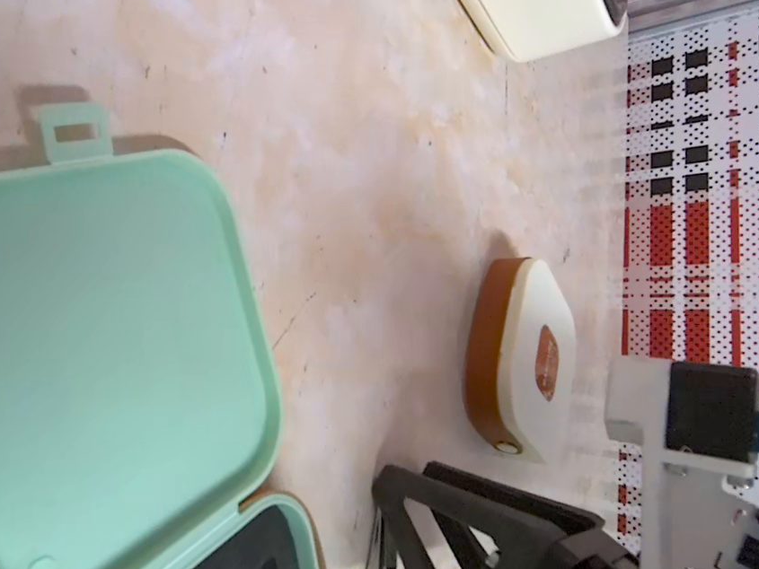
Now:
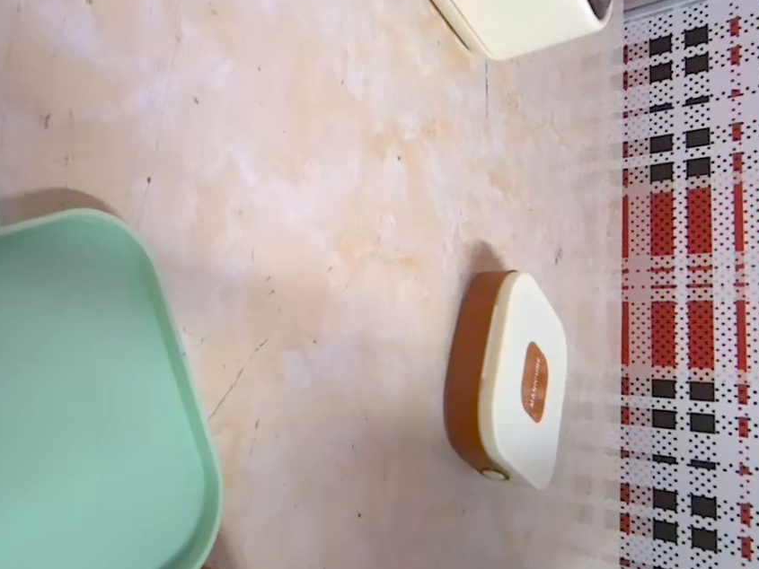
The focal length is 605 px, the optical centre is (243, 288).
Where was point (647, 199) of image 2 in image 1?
[647, 212]
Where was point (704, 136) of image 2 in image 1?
[703, 153]
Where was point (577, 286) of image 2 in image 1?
[581, 288]
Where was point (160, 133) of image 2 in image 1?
[235, 94]
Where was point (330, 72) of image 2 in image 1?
[373, 57]
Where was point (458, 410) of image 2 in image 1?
[477, 383]
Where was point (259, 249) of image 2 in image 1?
[311, 210]
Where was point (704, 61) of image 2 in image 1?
[704, 82]
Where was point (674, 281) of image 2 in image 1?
[672, 290]
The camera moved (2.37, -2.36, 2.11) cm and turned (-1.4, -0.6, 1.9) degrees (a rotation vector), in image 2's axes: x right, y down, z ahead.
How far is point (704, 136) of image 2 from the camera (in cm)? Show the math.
In image 1: (703, 153)
Lens distortion: small, but non-square pixels can throw off triangulation
Estimated depth ≈ 65.9 cm
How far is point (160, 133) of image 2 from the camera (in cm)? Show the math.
In image 1: (235, 94)
Lens distortion: small, but non-square pixels can throw off triangulation
Estimated depth ≈ 19.3 cm
